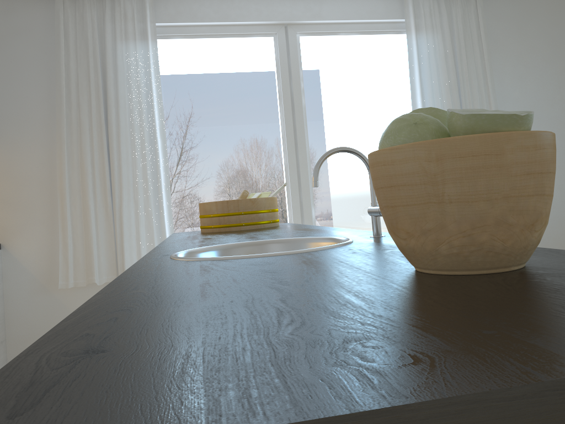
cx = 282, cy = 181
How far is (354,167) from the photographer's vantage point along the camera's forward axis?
3.89 meters

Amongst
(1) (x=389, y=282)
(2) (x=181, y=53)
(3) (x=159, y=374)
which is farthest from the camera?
(2) (x=181, y=53)

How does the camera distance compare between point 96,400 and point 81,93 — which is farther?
point 81,93

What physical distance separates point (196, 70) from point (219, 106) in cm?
32

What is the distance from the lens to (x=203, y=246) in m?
1.30

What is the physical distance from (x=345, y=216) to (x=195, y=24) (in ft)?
6.14

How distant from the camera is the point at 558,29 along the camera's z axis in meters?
4.19

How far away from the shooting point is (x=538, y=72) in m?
4.13

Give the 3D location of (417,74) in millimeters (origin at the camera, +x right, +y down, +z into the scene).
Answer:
(1073, -846, 3868)

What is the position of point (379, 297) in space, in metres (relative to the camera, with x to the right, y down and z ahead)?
(0.09, 0.10, 0.43)

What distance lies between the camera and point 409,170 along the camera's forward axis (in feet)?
1.65

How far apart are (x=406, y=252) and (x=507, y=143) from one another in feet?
0.53

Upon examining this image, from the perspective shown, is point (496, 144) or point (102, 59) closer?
point (496, 144)

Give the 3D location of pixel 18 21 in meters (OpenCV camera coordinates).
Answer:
(-1.86, -1.12, 3.44)

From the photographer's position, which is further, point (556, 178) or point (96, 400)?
point (556, 178)

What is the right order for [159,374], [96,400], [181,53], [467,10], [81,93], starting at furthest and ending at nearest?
1. [467,10]
2. [181,53]
3. [81,93]
4. [159,374]
5. [96,400]

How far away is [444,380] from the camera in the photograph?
23 cm

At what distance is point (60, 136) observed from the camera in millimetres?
3368

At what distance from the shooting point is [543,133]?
49 centimetres

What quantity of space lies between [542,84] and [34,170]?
13.3ft

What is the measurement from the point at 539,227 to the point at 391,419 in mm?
373

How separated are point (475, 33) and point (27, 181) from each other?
3.60 m

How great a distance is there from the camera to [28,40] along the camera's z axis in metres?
3.44
